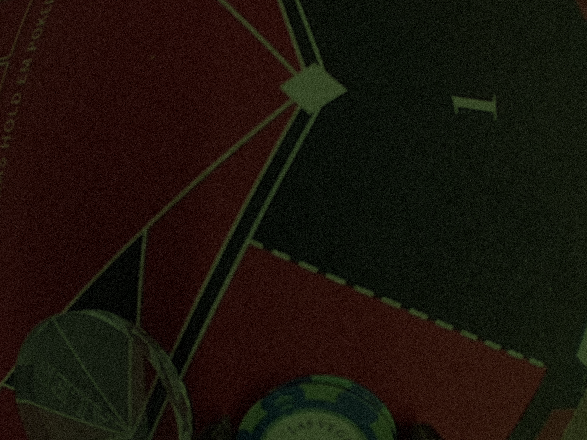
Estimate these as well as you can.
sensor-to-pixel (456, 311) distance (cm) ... 9
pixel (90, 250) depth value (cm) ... 11
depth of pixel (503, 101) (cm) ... 10
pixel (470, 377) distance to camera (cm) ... 9
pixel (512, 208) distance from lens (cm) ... 9
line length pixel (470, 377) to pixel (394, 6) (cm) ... 11
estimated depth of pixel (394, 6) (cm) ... 10
